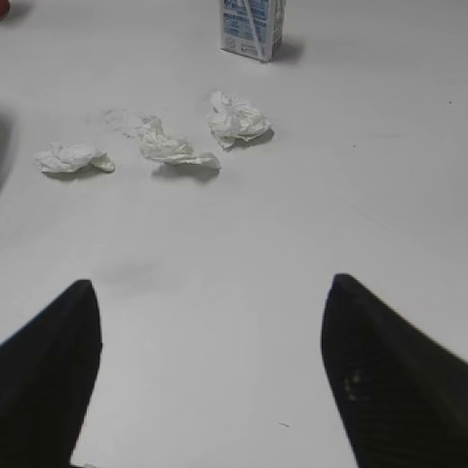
> how far from the wads at pixel <74, 157> are the gripper tips right now
361 millimeters
